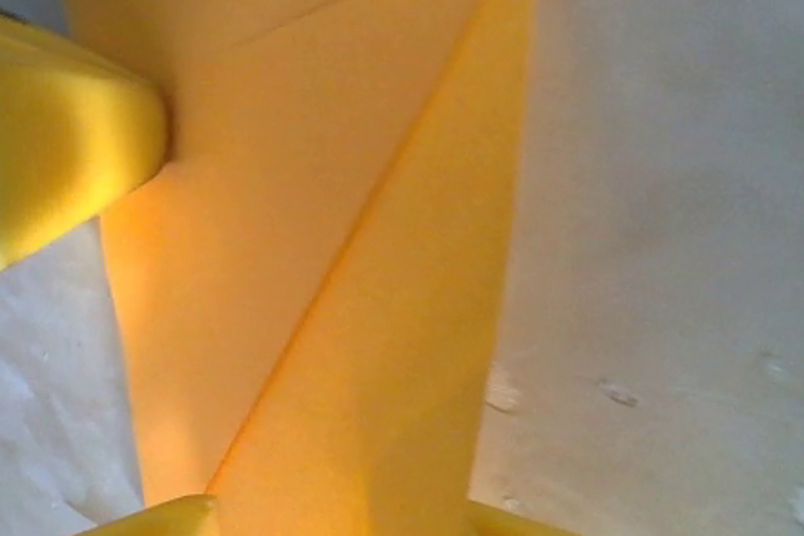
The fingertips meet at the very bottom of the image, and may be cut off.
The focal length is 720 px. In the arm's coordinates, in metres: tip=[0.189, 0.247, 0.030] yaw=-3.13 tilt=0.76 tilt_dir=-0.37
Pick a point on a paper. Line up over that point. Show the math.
Paper: pixel (338, 181)
Spot straight below the gripper: (407, 478)
Error right in the picture ≈ -0.013 m
Error up in the picture ≈ 0.044 m
Picture right, in the arm's axes = (cos(yaw), sin(yaw)) = (cos(-3.13), sin(-3.13)) = (-1.000, -0.012)
Picture up, in the arm's axes = (-sin(yaw), cos(yaw)) = (0.012, -1.000)
Move = error right × picture right + error up × picture up = -0.013 × (-1.000, -0.012) + 0.044 × (0.012, -1.000) = (0.014, -0.044) m
Goal = tip + move = (0.189, 0.247) + (0.014, -0.044) = (0.203, 0.203) m
Distance to move = √(0.014² + (-0.044)²) = 0.046 m
Lined up before the move (within 0.02 m)? 0.046 ≥ 0.02, so no
